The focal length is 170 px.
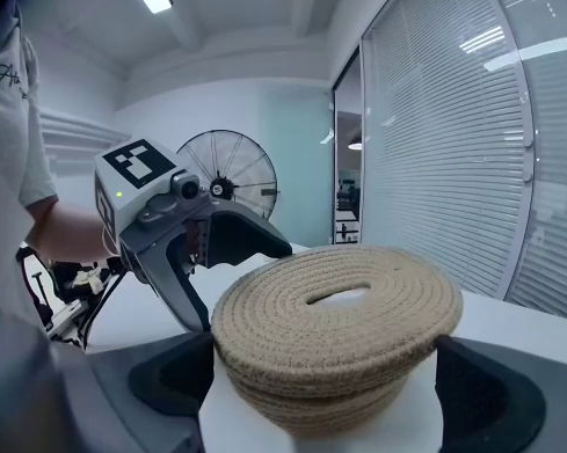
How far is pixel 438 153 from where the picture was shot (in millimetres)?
540

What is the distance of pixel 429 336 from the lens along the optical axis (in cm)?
6.6

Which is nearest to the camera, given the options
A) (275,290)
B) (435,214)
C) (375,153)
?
(275,290)

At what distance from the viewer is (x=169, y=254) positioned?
0.135m

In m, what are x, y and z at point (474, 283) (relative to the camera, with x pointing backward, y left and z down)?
(-0.363, -0.649, 0.177)

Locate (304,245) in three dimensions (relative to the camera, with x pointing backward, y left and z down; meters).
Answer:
(-2.333, -0.275, 0.246)

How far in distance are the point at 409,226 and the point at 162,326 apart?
1.004 meters

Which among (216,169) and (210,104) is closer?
(216,169)

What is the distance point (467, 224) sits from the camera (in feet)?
1.356

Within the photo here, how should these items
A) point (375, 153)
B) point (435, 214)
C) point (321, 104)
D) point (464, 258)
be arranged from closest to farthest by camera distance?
point (464, 258)
point (435, 214)
point (375, 153)
point (321, 104)

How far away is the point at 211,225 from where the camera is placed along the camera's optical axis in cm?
19.0

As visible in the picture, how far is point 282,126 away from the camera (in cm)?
205.3

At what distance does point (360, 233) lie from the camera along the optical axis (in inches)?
53.93

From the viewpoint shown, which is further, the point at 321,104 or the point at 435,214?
the point at 321,104

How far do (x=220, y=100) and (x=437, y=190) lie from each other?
8.117 feet

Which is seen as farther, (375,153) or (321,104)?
(321,104)

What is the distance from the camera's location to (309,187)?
2.185 m

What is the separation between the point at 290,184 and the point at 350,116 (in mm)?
1089

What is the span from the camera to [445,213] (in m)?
0.520

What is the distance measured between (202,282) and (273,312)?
354mm

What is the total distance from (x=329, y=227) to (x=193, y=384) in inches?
91.45

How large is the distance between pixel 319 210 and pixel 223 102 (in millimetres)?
1828

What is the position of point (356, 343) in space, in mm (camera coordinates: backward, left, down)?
(-74, -36, 61)
